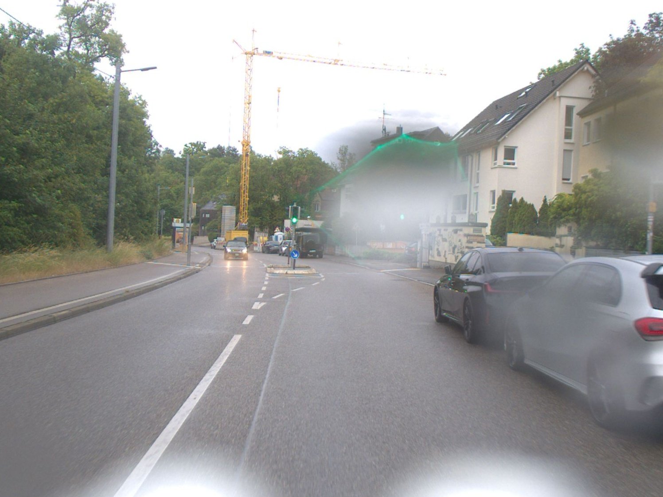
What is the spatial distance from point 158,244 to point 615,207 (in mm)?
34588

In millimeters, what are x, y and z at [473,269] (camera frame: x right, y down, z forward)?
(2077, 300, 10480)

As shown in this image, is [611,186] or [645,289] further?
[611,186]

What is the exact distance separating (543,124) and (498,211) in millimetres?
6453

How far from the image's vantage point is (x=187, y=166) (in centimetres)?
6849

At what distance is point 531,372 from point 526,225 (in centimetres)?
3453

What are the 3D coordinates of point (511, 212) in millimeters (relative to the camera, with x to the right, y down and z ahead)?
(11026, -2079, 44031)

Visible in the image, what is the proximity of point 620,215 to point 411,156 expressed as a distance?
54.7 meters

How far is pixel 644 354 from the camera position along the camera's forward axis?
5669 millimetres

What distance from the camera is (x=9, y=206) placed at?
74.8 ft

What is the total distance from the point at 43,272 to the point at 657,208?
17043 millimetres

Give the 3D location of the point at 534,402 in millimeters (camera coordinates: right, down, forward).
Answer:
(1968, 1420, 6968)

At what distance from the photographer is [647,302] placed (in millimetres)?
5923

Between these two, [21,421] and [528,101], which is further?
[528,101]

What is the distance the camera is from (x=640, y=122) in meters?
31.3

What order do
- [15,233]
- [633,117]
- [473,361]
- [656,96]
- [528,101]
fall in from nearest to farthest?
[473,361] < [656,96] < [15,233] < [633,117] < [528,101]

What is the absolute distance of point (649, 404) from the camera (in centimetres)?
563

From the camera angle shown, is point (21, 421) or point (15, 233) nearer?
point (21, 421)

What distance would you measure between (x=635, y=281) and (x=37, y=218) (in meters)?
22.0

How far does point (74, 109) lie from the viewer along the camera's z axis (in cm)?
3767

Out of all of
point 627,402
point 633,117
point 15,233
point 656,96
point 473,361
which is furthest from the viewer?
point 633,117

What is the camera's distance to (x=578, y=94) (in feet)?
157

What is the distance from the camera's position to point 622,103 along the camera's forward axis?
3288 cm
